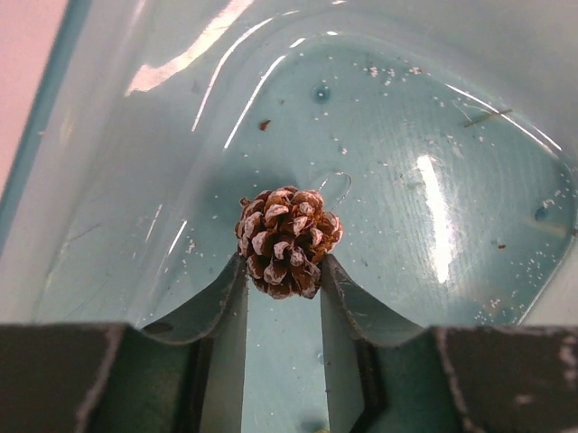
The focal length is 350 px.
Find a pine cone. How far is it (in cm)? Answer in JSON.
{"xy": [285, 232], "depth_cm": 13.3}
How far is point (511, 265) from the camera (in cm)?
19.1
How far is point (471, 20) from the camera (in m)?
0.151
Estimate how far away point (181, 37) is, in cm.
14.3
